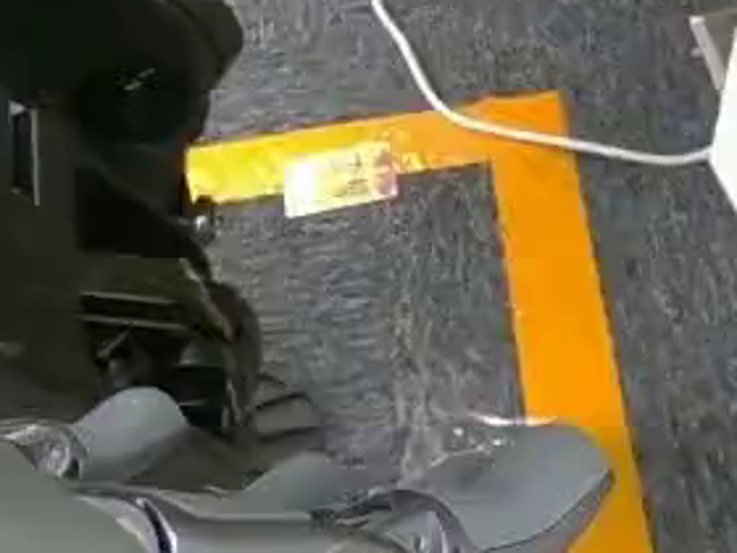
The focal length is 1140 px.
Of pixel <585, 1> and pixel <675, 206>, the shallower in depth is pixel <675, 206>.
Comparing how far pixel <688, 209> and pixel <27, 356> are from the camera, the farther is pixel <688, 209>.
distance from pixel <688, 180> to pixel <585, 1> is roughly 22.0 centimetres
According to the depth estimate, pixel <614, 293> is 82.5 centimetres from the camera.
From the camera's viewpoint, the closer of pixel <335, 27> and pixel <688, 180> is pixel <688, 180>.
